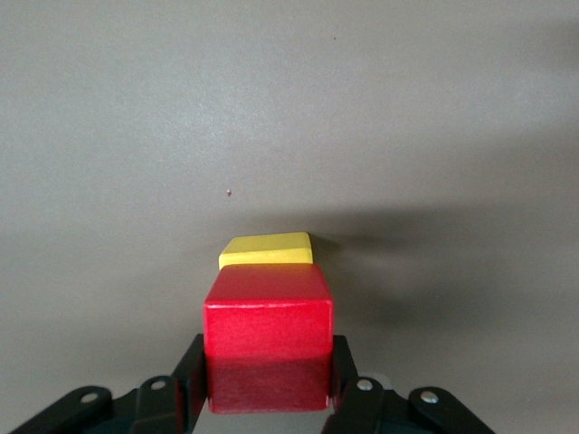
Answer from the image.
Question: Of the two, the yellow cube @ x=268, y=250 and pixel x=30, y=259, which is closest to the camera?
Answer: the yellow cube @ x=268, y=250

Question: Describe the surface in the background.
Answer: It is a plain, smooth grey surface with a soft shadow and a few tiny specks.

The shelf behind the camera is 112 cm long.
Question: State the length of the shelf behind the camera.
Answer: The shelf behind the camera is 112 cm long.

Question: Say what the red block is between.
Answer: the two black gripper fingers

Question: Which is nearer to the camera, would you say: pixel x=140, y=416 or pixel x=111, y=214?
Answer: pixel x=140, y=416

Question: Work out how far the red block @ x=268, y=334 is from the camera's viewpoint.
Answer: 14 cm

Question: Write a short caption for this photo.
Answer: A black gripper holds a red block near a yellow block over a plain grey surface.

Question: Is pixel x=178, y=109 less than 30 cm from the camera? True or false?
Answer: true

